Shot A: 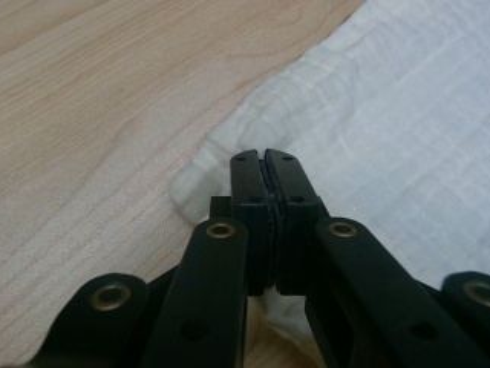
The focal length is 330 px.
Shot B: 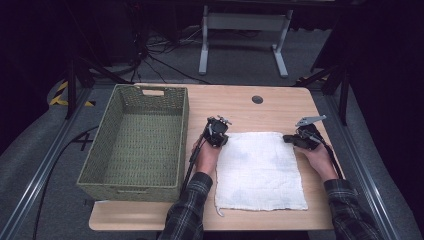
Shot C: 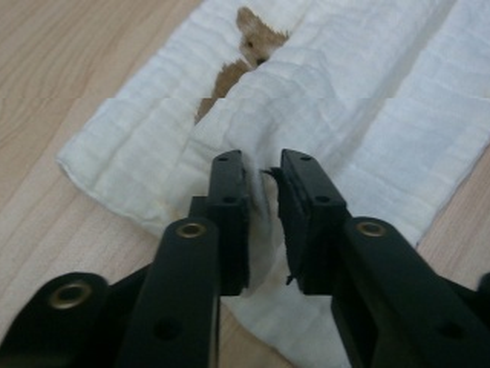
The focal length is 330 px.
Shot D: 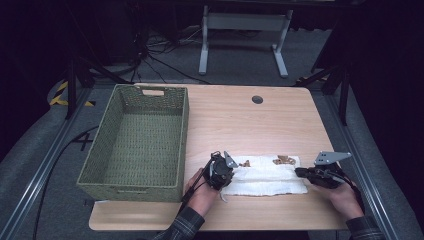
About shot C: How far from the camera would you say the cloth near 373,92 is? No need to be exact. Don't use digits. fourteen centimetres
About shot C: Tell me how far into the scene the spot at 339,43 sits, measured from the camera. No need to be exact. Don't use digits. fourteen centimetres
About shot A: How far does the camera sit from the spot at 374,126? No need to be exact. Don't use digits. thirteen centimetres
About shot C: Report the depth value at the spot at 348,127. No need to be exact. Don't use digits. thirteen centimetres
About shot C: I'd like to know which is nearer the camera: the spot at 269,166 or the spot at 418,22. the spot at 269,166
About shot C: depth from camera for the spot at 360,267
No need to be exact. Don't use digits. seven centimetres
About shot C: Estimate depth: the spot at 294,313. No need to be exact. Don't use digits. twelve centimetres
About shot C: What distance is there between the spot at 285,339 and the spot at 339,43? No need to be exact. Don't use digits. twelve centimetres
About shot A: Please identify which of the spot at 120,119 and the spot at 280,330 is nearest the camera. the spot at 280,330
